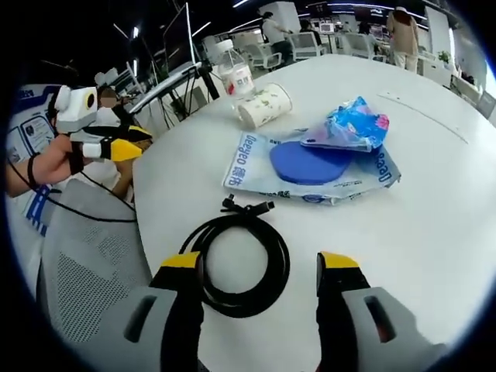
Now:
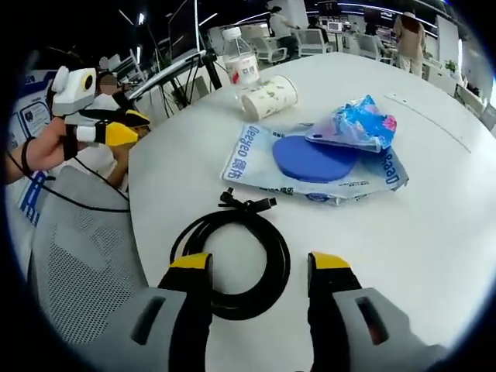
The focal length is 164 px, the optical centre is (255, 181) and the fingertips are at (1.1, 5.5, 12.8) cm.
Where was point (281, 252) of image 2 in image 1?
[281, 253]
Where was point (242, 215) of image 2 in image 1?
[243, 218]
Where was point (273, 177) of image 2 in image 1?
[271, 182]
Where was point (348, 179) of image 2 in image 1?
[342, 179]
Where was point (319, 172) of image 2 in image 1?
[315, 175]
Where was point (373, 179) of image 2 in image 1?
[367, 178]
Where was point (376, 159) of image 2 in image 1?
[369, 158]
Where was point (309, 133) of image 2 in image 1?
[303, 138]
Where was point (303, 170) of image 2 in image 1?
[299, 174]
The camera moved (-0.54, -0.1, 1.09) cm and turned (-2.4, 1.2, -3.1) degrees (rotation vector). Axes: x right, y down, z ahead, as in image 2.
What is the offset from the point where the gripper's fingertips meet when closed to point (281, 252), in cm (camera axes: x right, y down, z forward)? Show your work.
Same point in image 1: (281, 253)
Lens distortion: small
Without the rotation = (281, 253) rotated by (2.4, -1.2, 3.1) degrees = (273, 246)
Shift in x = 273 − 281 = -8 px, too small to triangulate
Depth by eye ≈ 12.8 cm
Right of the camera ≈ 2.2 cm
Down from the camera ≈ 6.0 cm
Offset = (right, down, depth) − fingertips = (2.2, 6.0, 12.8) − (1.1, 5.5, 12.8) = (1.1, 0.5, 0.0) cm
Between the fingers? yes
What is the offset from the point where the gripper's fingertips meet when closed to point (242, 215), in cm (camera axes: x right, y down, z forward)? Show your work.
Same point in image 1: (243, 218)
Lens distortion: small
Without the rotation = (243, 218) rotated by (2.4, -1.2, 3.1) degrees = (238, 210)
Shift in y = 210 − 215 = -5 px, too small to triangulate
Depth by eye ≈ 15.5 cm
Right of the camera = (x − centre x) × depth / focal length = (242 − 255) × 15.5 / 164 = -1.2 cm
Down from the camera = (y − centre y) × depth / focal length = (215 − 181) × 15.5 / 164 = 3.2 cm
Offset = (right, down, depth) − fingertips = (-1.2, 3.2, 15.5) − (1.1, 5.5, 12.8) = (-2.3, -2.3, 2.7) cm
Between the fingers? no
